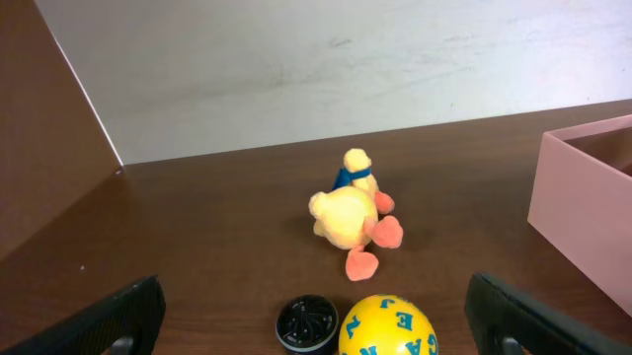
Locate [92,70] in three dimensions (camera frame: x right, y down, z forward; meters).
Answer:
(-0.443, -0.213, 0.625)

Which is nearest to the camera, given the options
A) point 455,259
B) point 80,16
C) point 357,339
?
point 357,339

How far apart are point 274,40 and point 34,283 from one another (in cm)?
49.9

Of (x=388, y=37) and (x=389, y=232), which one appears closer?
(x=389, y=232)

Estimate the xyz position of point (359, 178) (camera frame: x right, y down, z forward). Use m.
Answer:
(0.049, 0.001, 0.366)

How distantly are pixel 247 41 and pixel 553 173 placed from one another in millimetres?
500

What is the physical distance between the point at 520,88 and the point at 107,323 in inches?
25.87

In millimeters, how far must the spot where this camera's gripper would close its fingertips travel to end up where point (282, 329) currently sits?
182

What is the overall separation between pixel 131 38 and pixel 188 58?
0.356 ft

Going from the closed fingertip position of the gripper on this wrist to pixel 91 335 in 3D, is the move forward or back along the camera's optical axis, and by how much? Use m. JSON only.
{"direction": "back", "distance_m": 0.029}

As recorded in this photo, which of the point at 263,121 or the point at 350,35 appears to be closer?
the point at 350,35

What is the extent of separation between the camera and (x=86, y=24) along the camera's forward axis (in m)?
0.583

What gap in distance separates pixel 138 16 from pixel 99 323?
65.1 cm

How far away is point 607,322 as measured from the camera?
23.5cm

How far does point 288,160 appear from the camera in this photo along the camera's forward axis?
1.912 feet

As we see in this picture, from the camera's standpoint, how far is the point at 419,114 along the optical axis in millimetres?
597

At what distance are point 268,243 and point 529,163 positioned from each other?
0.365m

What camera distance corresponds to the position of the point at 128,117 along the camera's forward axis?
667 millimetres

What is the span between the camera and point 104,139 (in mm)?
692

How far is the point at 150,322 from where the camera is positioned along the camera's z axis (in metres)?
0.089

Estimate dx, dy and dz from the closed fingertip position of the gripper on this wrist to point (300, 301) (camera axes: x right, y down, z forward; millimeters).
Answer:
(-13, 72, 181)

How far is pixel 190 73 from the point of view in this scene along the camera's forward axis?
606 mm

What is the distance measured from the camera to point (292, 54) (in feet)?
1.866

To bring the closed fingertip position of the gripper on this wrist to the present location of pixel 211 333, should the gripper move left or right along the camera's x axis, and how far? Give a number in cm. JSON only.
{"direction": "left", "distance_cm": 9.5}

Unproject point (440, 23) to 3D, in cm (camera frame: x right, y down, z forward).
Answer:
(20.2, -25.3, 51.9)

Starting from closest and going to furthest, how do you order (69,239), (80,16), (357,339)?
1. (357,339)
2. (69,239)
3. (80,16)
